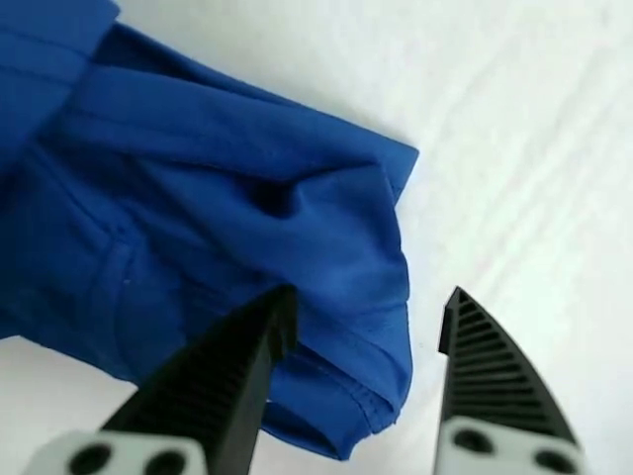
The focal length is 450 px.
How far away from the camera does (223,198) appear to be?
0.361 feet

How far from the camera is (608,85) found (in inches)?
4.83

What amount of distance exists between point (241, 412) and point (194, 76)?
0.263 feet

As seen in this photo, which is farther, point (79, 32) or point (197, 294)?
point (197, 294)

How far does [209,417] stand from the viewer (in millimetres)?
84

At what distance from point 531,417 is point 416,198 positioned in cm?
7.2

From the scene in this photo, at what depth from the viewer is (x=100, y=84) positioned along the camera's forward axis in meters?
0.098

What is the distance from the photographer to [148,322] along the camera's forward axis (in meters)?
0.122

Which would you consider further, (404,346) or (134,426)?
(404,346)

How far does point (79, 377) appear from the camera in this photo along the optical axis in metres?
0.165

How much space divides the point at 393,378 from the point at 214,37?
0.372ft

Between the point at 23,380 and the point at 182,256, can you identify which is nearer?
the point at 182,256

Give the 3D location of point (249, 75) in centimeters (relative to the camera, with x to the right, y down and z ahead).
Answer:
(-1.8, -4.3, 12.0)

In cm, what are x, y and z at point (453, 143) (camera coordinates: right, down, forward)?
(3.9, -2.7, 12.9)

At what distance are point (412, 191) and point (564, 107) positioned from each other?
4.7 centimetres

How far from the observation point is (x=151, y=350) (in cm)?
12.7

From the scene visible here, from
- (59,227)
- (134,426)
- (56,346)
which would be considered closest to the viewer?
(134,426)

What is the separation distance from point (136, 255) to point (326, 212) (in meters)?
0.051

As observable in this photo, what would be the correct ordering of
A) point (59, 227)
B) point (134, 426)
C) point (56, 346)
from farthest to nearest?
1. point (56, 346)
2. point (59, 227)
3. point (134, 426)

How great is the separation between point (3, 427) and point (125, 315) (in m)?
0.106

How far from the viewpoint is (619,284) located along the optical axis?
15.1 cm

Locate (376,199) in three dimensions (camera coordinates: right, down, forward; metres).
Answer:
(0.016, -0.010, 0.119)

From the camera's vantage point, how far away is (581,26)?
116 millimetres
